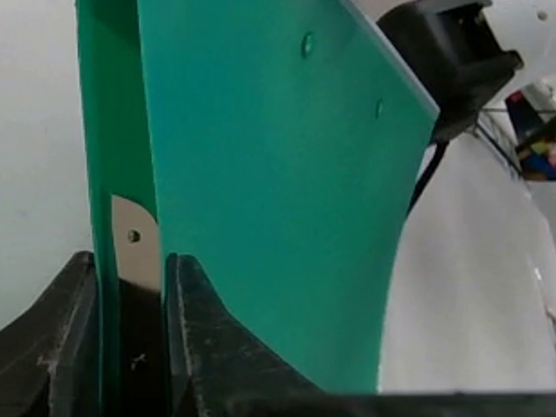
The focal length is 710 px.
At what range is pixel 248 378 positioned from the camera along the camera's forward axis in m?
0.08

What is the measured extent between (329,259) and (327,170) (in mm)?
34

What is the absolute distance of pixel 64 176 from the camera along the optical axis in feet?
1.08

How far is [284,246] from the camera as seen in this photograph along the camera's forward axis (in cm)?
23.0

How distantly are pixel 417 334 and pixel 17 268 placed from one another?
0.36 metres

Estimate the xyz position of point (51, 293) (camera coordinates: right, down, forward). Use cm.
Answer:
(-3.7, 1.4, 11.3)

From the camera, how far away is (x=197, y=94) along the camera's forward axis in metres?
0.17

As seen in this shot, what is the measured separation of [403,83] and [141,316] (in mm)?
223

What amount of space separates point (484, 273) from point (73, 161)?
1.712ft

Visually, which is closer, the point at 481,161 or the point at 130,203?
the point at 130,203

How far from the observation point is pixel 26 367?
82mm

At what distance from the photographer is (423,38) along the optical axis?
17.83 inches

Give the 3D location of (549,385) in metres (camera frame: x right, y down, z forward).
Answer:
(0.267, 0.176, 0.756)

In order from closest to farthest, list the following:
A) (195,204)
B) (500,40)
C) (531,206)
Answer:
(195,204) < (500,40) < (531,206)

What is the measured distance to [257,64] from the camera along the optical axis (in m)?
0.20

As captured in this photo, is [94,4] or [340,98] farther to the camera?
[340,98]

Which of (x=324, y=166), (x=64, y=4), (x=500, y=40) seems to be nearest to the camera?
(x=324, y=166)

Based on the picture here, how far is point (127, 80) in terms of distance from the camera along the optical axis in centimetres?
13.3

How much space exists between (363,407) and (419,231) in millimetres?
641

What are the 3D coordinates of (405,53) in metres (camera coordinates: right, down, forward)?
(0.077, -0.097, 0.453)

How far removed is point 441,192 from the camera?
760 mm

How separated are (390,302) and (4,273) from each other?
1.120 feet

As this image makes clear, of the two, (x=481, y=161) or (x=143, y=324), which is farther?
(x=481, y=161)
